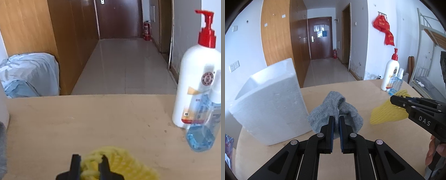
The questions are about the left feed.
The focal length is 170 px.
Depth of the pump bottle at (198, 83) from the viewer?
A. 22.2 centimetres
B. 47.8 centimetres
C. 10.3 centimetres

A

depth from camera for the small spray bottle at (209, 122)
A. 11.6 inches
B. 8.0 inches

B

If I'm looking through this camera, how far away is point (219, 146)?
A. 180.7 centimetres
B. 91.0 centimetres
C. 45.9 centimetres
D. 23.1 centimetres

D

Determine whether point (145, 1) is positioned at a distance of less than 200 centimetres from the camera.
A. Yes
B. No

B

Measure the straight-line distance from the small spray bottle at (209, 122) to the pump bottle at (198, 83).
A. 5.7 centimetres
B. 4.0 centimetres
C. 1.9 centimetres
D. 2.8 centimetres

A

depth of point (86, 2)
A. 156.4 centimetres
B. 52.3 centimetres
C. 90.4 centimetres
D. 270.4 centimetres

D

